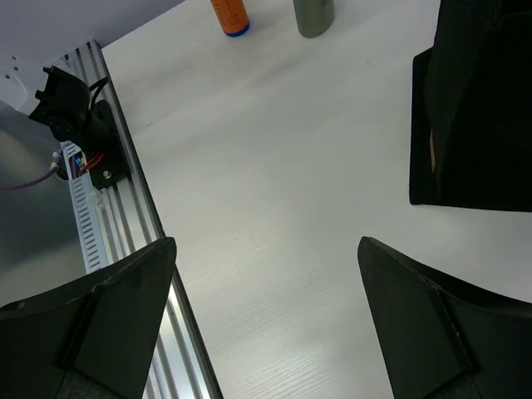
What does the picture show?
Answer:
A gripper's two dark fingers hang over a mostly bare pale tabletop, with an orange object and a grey-green one at the top edge, a large black object at the right, and a metal rail carrying a device and wires along the left.
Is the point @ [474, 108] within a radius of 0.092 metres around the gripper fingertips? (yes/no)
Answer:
no
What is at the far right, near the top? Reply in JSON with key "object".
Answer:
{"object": "large black object on a flat black base"}
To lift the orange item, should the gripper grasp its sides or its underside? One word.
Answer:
Sides
